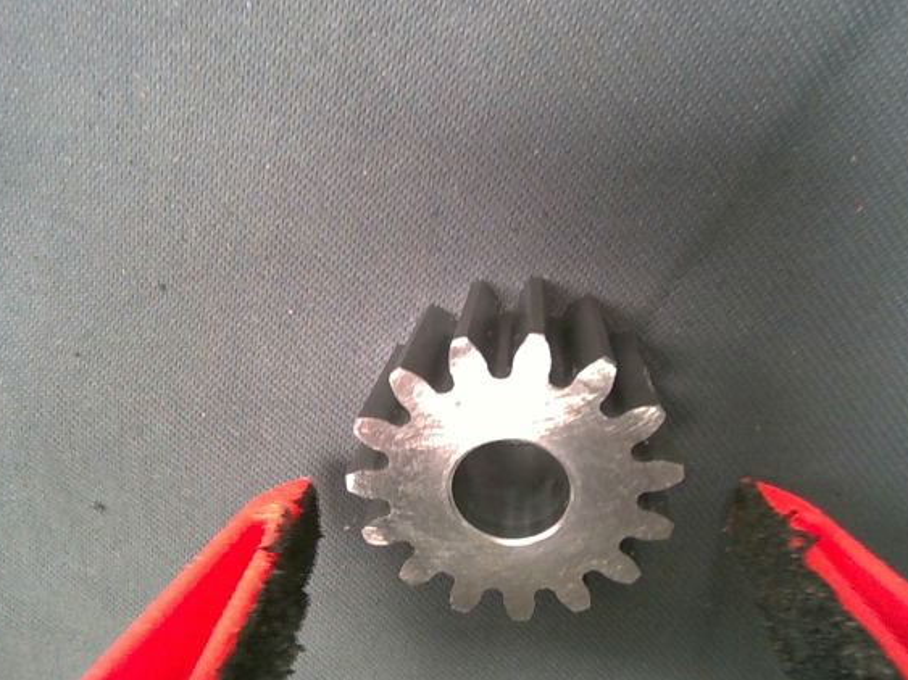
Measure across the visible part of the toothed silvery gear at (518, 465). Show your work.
Actual size ≈ 4.0 cm
Endpoints: (453, 575), (604, 322)
Size in pixels = √((604 - 453)² + (575 - 322)²) = 295 px
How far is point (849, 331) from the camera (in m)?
0.090
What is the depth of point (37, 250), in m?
0.096
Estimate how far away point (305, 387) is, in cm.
10.1
